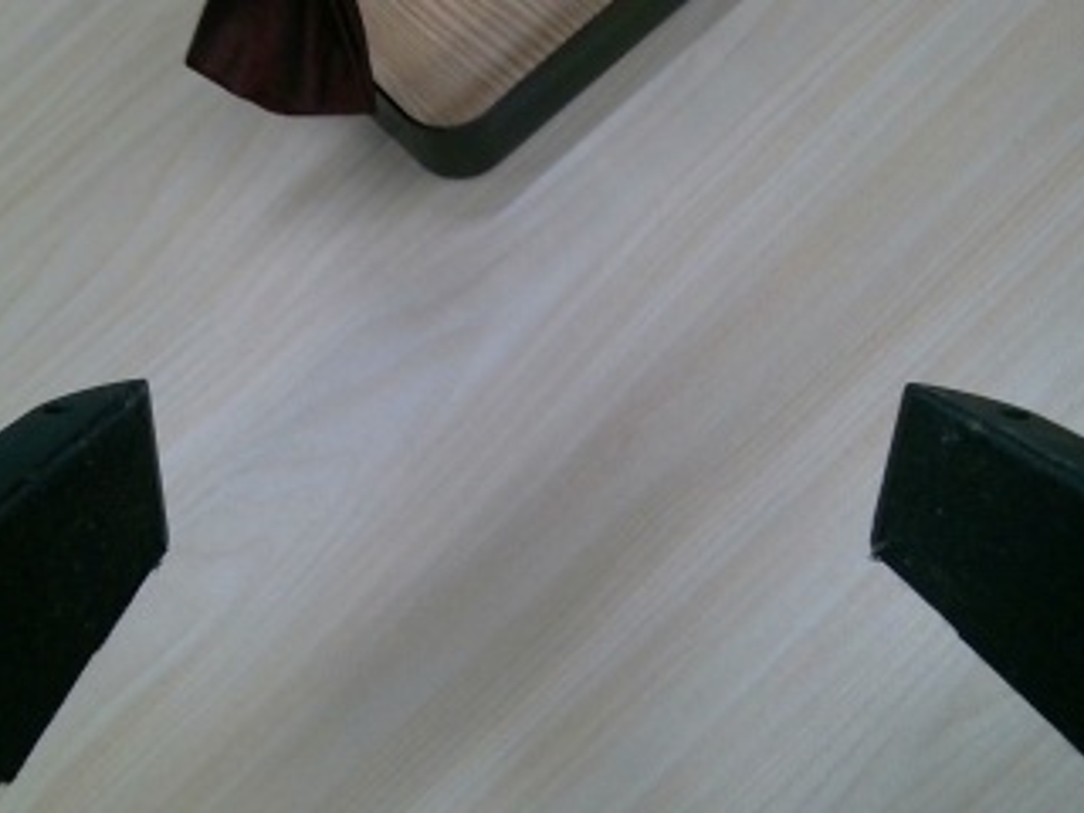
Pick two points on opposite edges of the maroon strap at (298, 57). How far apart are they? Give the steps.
Real size: about 5.1 cm
Edge pixels: (188, 57), (367, 57)
Size in pixels = 367 - 188 = 179 px
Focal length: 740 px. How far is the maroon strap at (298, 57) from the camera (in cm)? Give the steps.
Depth = focal length * real size / size in pixels = 740 * 5.1 / 179 = 21.1 cm
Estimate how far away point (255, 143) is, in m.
0.269
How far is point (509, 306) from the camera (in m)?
0.239
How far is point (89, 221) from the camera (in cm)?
27.1
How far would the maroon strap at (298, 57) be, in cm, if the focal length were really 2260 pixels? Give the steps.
Depth = focal length * real size / size in pixels = 2260 * 5.1 / 179 = 64.4 cm
